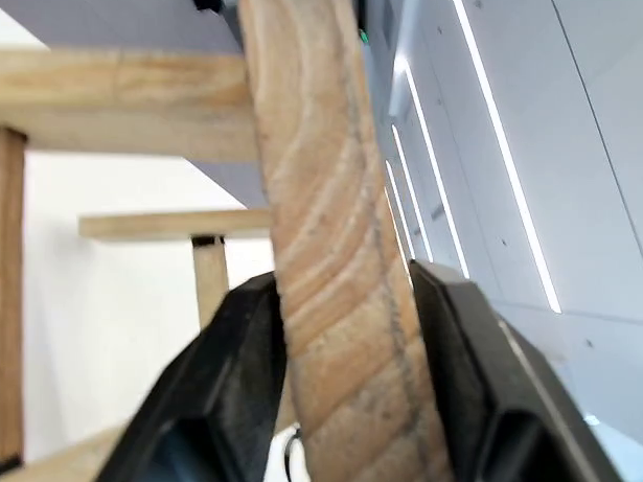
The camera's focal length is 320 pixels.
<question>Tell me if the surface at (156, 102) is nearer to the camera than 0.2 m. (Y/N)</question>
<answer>Y.</answer>
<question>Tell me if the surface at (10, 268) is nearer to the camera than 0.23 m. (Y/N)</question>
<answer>Y.</answer>
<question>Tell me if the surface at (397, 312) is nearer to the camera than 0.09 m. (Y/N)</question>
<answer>Y.</answer>
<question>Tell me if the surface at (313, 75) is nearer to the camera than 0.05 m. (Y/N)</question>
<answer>N.</answer>
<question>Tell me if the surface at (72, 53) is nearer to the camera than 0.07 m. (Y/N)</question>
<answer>N.</answer>
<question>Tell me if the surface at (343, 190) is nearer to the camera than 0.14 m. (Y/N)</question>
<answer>Y.</answer>
